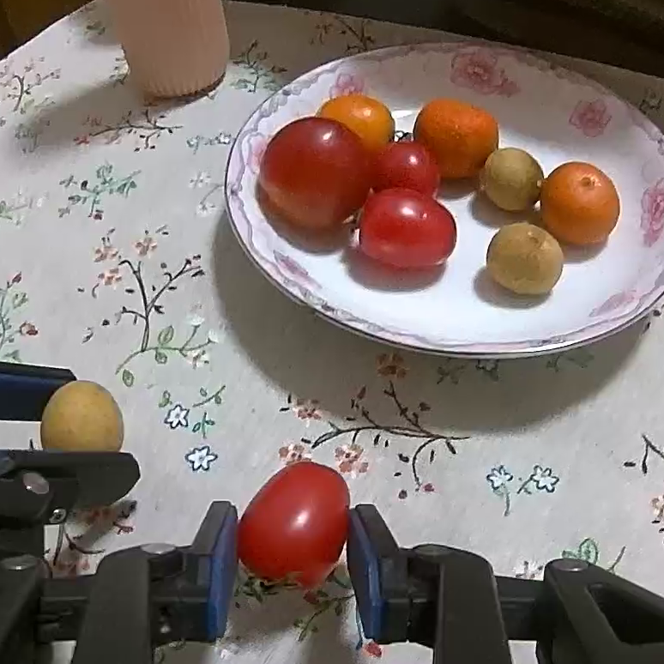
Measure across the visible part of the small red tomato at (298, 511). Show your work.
Physical size ≈ 2.9 cm
Edge pixels: (275, 582), (315, 463)
Apparent size = √((315 - 275)² + (582 - 463)²) = 126 px
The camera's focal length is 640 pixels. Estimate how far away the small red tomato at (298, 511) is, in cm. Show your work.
Depth = focal length · physical size / apparent size = 640 · 2.9 / 126 = 14.7 cm
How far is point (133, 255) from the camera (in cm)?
26.3
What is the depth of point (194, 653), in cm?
17.4
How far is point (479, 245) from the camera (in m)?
0.236
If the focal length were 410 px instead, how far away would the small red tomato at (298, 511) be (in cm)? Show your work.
Depth = focal length · physical size / apparent size = 410 · 2.9 / 126 = 9.4 cm
